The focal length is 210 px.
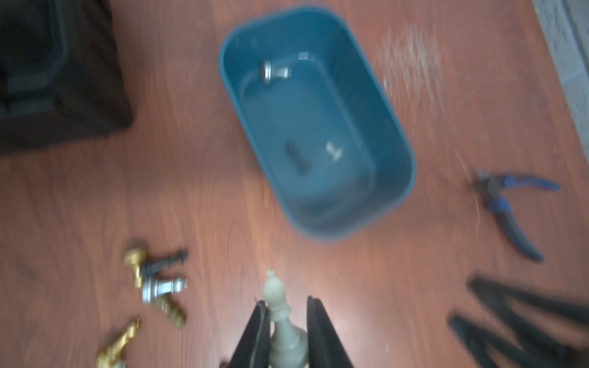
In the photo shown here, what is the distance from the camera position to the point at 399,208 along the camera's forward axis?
0.981 feet

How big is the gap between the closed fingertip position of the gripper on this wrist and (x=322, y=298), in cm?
19.9

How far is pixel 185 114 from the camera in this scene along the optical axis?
0.922ft

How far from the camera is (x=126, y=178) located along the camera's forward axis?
26.1 cm

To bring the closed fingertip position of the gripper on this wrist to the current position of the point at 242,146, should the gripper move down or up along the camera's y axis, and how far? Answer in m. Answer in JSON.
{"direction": "up", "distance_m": 0.101}

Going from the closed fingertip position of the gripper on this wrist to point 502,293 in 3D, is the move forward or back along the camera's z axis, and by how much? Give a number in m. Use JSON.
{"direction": "forward", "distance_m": 0.045}

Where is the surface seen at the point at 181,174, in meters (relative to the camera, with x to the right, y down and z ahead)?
(-0.144, -0.014, 0.270)

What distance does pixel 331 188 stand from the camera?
28.7 centimetres

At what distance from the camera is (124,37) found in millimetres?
282

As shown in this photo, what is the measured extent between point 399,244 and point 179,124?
1.124ft

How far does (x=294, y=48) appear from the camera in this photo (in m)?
0.296

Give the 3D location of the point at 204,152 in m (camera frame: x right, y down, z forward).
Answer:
(-0.117, -0.042, 0.277)

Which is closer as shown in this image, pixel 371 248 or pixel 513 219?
pixel 371 248

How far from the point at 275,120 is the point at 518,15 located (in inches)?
20.03

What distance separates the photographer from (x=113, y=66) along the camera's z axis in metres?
0.247

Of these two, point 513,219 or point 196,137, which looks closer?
point 196,137

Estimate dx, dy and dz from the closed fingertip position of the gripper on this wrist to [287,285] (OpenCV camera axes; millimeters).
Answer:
(-5, 71, 171)

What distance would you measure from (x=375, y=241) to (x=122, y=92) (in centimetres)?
37.4

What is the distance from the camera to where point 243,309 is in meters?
0.256

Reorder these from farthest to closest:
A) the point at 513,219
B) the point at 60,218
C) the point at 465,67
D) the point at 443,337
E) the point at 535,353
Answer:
1. the point at 465,67
2. the point at 513,219
3. the point at 443,337
4. the point at 60,218
5. the point at 535,353

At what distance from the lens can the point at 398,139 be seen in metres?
0.253

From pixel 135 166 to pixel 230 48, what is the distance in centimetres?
18.2

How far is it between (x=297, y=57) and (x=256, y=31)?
0.077 meters

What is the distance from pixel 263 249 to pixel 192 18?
328 mm

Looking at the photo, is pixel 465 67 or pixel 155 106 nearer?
pixel 155 106

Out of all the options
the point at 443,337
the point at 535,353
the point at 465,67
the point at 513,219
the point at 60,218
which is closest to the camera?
the point at 535,353

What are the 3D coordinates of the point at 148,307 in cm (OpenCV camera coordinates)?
(-16.9, 13.4, 24.3)
